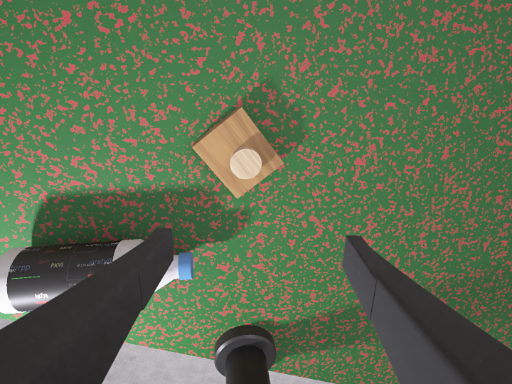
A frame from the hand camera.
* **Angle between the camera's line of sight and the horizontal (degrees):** 68
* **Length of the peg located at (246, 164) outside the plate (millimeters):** 11
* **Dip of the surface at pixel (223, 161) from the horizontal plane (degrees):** 0
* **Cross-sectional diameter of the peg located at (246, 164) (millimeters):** 32
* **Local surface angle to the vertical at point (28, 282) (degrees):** 62
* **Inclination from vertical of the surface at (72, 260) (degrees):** 31
